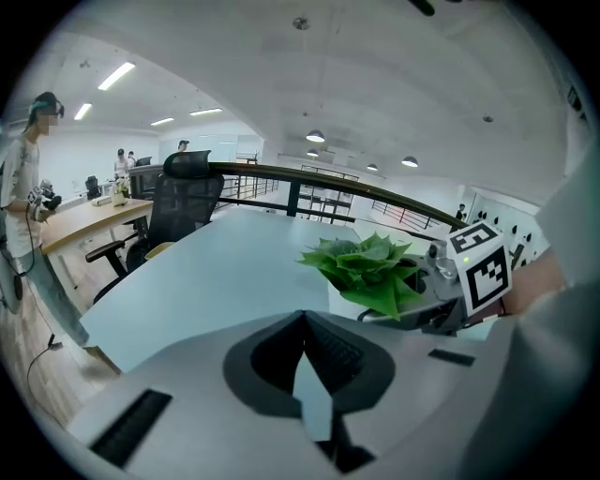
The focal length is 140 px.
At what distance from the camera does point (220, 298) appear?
Relative to the camera, point (220, 298) sits at a depth of 0.7 feet.

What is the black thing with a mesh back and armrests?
An office chair

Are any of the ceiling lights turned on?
Yes, some long ceiling lights are glowing on the left side of the room.

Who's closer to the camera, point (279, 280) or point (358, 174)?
Comparing how far point (279, 280) and point (358, 174) are from the camera, the nearer is point (279, 280).

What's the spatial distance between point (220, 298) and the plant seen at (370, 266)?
The Euclidean distance from point (220, 298) to the plant seen at (370, 266) measures 0.8 feet.

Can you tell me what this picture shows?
It shows a fisheye view of a bright, white-walled office with desks, a black chair, a leafy green plant and a few people, with a gripper's jaws in the foreground.

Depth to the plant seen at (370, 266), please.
The plant seen at (370, 266) sits 0.5 feet from the camera.

